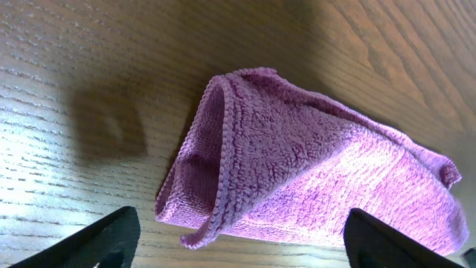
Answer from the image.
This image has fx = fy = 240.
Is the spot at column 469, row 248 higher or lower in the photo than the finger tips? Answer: lower
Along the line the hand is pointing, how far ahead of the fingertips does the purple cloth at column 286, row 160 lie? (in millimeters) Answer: 24
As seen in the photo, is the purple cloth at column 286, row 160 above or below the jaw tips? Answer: above
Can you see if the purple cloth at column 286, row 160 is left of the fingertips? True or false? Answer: false
